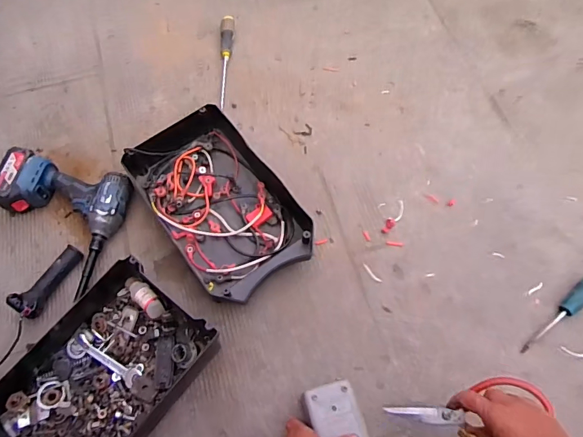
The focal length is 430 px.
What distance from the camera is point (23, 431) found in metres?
0.621

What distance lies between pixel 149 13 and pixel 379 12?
542mm

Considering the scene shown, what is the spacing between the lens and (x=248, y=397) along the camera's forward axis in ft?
2.212

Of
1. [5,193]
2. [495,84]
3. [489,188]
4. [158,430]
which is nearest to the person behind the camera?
[158,430]

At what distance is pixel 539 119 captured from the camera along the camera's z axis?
2.987 feet

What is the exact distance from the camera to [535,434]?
49.4 cm

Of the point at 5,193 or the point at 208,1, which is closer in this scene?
the point at 5,193

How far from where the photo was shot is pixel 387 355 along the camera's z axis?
0.710 m

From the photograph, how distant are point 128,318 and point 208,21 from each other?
0.691 metres

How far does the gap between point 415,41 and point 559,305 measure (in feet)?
2.008

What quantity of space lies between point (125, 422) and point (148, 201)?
37.2 centimetres

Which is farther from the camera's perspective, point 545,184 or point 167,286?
point 545,184

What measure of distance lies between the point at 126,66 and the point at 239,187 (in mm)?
405

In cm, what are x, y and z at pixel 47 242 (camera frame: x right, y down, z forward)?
(-45.2, 4.5, 76.0)

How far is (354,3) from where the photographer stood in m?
1.039

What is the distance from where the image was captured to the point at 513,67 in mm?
956

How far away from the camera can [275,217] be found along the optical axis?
0.780 meters

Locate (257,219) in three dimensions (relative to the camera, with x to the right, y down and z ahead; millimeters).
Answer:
(-62, 3, 772)

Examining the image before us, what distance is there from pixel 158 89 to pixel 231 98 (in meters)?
0.163

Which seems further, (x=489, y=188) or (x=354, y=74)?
(x=354, y=74)

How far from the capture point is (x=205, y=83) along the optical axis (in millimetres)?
926

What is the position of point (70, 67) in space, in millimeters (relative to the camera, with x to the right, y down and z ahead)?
(-493, -337, 918)

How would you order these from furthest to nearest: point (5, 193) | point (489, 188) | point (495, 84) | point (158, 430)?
1. point (495, 84)
2. point (489, 188)
3. point (5, 193)
4. point (158, 430)
